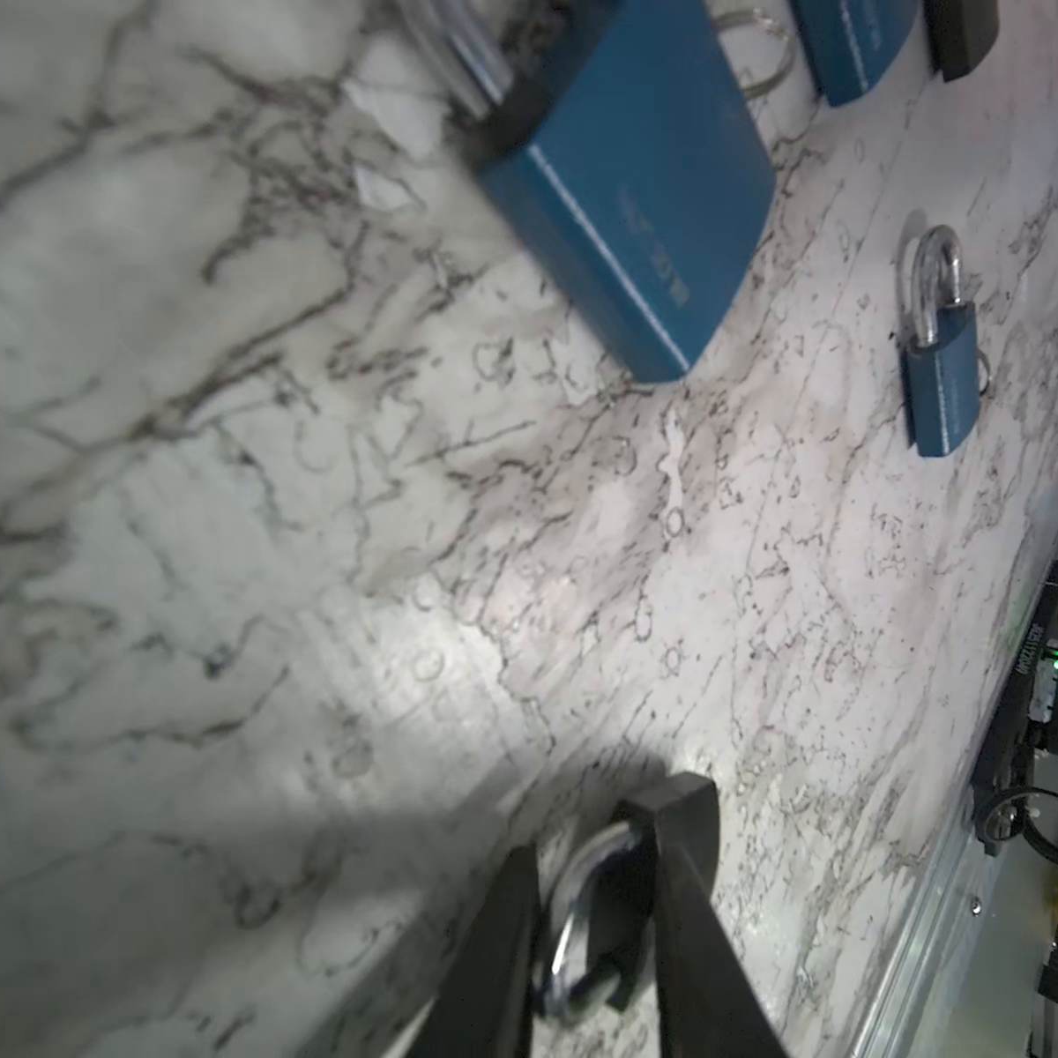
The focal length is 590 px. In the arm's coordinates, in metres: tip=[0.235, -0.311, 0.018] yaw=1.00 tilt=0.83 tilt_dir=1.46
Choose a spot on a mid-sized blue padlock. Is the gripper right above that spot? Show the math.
Mid-sized blue padlock: at (619, 160)
Going straight down, the gripper lands at: (543, 850)
Gap right in the image: about 0.000 m
Gap up in the image: about 0.098 m
Image right, in the arm's axes = (cos(yaw), sin(yaw)) = (cos(1.00), sin(1.00)) = (0.540, 0.841)
Image up, in the arm's axes = (-sin(yaw), cos(yaw)) = (-0.841, 0.540)
Move = gap right * image right + gap up * image up = 0.000 * (0.540, 0.841) + 0.098 * (-0.841, 0.540) = (-0.082, 0.053) m
Goal = tip + move = (0.235, -0.311) + (-0.082, 0.053) = (0.153, -0.258) m
Distance to move = sqrt((-0.082)^2 + 0.053^2) = 0.098 m
Lined up (within 0.02 m)? 0.098 >= 0.02, so no
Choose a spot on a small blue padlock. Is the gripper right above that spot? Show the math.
Small blue padlock: at (942, 361)
Going straight down, the gripper lands at: (543, 850)
Gap right in the image: about 0.146 m
Gap up in the image: about 0.090 m
Image right, in the arm's axes = (cos(yaw), sin(yaw)) = (cos(1.00), sin(1.00)) = (0.540, 0.841)
Image up, in the arm's axes = (-sin(yaw), cos(yaw)) = (-0.841, 0.540)
Move = gap right * image right + gap up * image up = 0.146 * (0.540, 0.841) + 0.090 * (-0.841, 0.540) = (0.003, 0.171) m
Goal = tip + move = (0.235, -0.311) + (0.003, 0.171) = (0.238, -0.140) m
Distance to move = sqrt(0.003^2 + 0.171^2) = 0.171 m
Lined up (within 0.02 m)? 0.171 >= 0.02, so no
